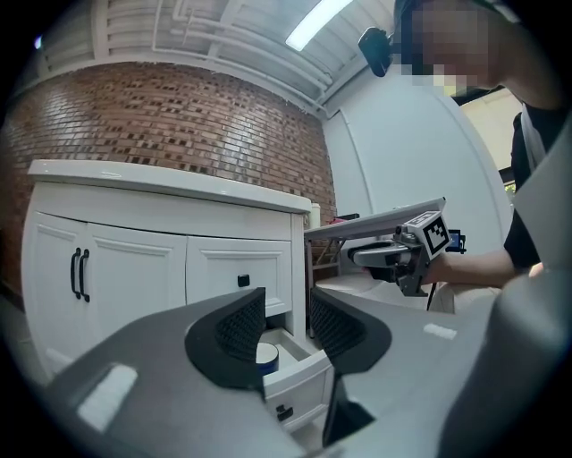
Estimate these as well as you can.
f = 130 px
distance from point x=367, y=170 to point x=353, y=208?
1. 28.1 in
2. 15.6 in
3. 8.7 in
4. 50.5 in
2
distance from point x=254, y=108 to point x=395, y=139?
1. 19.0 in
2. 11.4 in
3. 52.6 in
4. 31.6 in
3
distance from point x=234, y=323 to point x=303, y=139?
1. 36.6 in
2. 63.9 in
2
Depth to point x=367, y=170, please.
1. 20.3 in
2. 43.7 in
2
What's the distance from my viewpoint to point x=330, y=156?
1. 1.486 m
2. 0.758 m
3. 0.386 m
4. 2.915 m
1
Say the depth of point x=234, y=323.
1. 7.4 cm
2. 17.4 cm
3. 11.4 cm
1
